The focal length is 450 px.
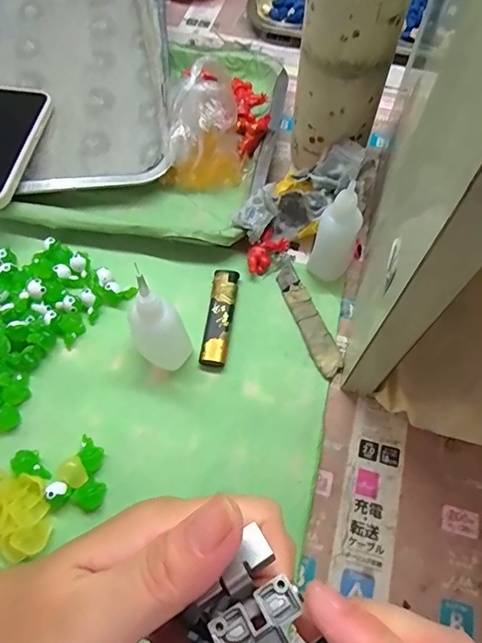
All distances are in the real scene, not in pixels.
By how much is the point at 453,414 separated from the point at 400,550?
95 mm

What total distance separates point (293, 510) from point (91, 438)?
0.145 meters

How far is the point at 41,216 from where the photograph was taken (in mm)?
378

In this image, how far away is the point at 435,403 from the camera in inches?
12.08

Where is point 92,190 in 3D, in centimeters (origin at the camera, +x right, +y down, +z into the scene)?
(-13.0, -11.5, 39.6)

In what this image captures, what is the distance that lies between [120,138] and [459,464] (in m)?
0.398

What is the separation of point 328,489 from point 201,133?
0.296m

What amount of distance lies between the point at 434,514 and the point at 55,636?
0.799 ft

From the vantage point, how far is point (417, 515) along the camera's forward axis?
0.954 ft

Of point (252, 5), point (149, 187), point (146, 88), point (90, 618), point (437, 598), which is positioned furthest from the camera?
point (252, 5)

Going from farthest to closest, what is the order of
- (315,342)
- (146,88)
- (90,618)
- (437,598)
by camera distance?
(146,88)
(315,342)
(437,598)
(90,618)

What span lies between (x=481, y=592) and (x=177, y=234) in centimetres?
31.6

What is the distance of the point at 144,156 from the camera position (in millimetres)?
418

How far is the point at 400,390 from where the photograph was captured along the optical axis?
30.1 cm

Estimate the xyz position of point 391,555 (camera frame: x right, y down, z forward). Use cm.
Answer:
(9.4, 14.6, 28.0)

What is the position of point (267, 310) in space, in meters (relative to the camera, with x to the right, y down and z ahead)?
(0.021, -0.009, 0.355)

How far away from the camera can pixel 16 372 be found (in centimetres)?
32.9

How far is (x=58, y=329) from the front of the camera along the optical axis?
339 millimetres

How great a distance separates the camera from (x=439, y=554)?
0.923 ft

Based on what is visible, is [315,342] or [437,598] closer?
[437,598]

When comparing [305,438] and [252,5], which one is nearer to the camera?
[305,438]

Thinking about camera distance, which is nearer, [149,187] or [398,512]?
[398,512]

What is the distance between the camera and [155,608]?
12.4cm
